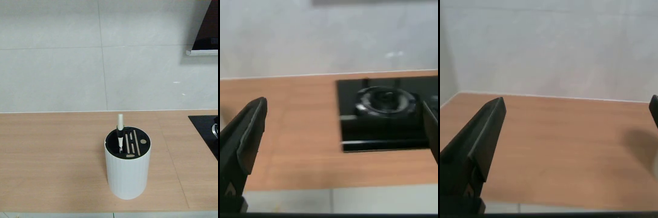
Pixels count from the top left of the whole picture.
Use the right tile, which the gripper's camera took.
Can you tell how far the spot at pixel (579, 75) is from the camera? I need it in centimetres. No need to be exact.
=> Roughly 99 centimetres
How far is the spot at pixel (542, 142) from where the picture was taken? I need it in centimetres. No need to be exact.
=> Roughly 70 centimetres
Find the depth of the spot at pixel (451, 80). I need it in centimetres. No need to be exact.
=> Roughly 101 centimetres
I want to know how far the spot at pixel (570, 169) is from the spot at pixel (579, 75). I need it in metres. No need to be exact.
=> Roughly 0.54 metres
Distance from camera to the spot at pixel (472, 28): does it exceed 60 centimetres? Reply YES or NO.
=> YES
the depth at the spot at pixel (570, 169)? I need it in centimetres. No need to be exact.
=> Roughly 58 centimetres
